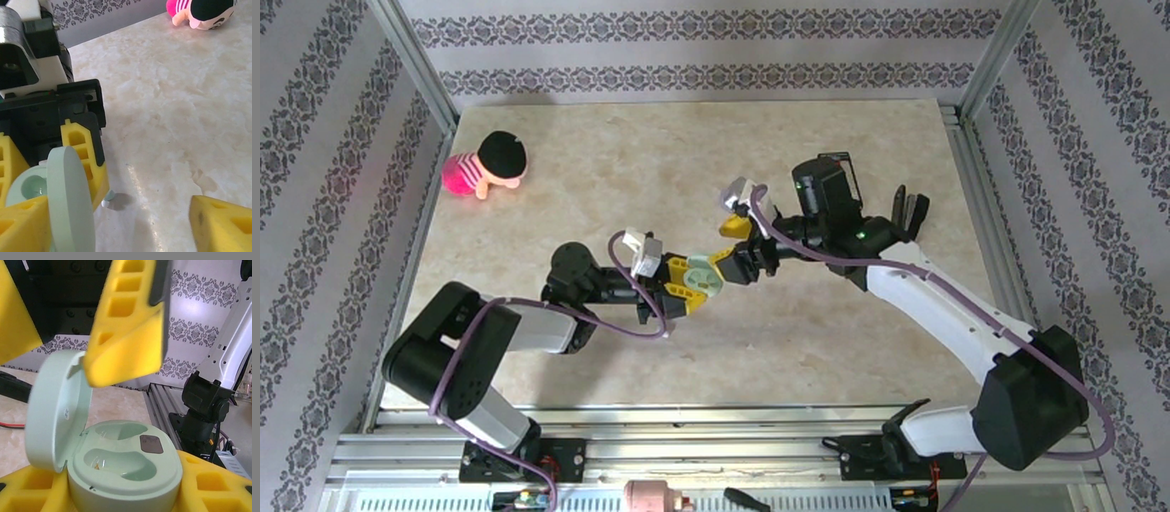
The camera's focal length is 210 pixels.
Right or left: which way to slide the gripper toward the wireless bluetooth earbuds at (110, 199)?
Pretty sure it's left.
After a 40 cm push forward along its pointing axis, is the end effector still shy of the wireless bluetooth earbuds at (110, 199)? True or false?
False.
